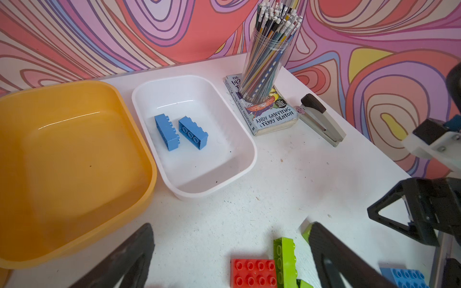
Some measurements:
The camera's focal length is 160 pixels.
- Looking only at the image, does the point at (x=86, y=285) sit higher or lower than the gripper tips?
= lower
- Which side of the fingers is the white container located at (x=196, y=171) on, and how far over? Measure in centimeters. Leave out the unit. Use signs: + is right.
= -6.5
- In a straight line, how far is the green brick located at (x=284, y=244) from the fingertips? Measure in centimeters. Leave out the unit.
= 19.4
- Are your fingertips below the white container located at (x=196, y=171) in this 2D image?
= yes
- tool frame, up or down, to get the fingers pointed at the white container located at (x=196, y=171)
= down
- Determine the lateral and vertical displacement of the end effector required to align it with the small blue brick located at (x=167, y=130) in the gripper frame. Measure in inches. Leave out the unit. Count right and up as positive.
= [-4.7, -1.2]
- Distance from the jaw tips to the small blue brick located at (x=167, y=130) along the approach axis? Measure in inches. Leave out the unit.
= 8.7
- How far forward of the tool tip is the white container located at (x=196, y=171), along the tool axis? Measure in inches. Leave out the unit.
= 7.4
